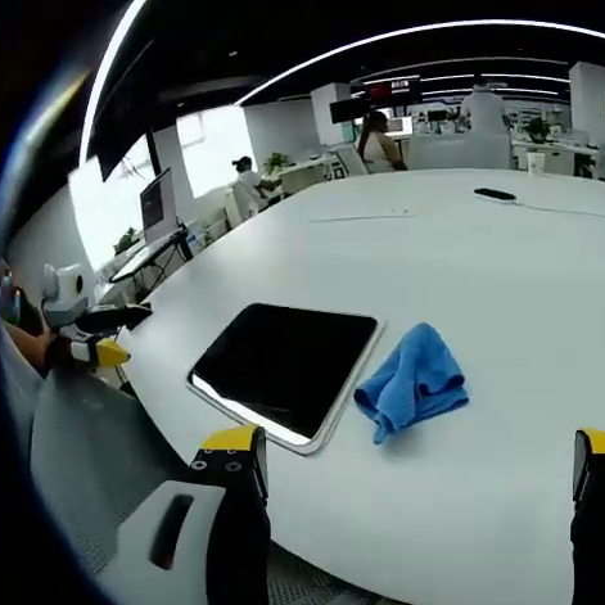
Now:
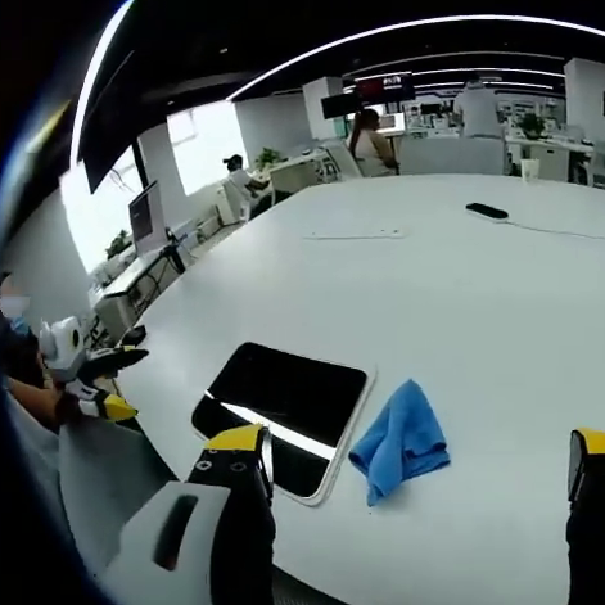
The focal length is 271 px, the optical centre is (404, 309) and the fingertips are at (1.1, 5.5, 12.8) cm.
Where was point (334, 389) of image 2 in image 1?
[340, 337]
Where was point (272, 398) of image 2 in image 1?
[274, 351]
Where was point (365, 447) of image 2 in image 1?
[373, 384]
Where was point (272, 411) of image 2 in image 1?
[273, 364]
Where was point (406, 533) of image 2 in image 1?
[415, 484]
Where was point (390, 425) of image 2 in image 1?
[401, 360]
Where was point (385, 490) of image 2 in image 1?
[396, 422]
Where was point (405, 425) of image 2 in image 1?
[417, 361]
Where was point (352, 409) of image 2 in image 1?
[359, 355]
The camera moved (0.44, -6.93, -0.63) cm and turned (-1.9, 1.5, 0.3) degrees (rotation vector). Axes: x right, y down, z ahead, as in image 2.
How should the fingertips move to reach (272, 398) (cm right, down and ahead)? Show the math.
Same point in image 1: (274, 351)
Lens distortion: too large to triangulate
Estimated depth ≈ 27.9 cm
Right of the camera ≈ -15.5 cm
Down from the camera ≈ 10.5 cm
Offset = (right, down, depth) - fingertips = (-15.5, 10.5, 27.9) - (1.1, 5.5, 12.8) = (-16.6, 5.0, 15.1) cm
Would closing now pinch that exact spot? no
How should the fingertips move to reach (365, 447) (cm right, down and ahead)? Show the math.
Same point in image 1: (373, 384)
Lens distortion: too large to triangulate
Estimated depth ≈ 22.1 cm
Right of the camera ≈ -3.6 cm
Down from the camera ≈ 12.5 cm
Offset = (right, down, depth) - fingertips = (-3.6, 12.5, 22.1) - (1.1, 5.5, 12.8) = (-4.7, 7.0, 9.3) cm
Would closing now pinch that exact spot? no
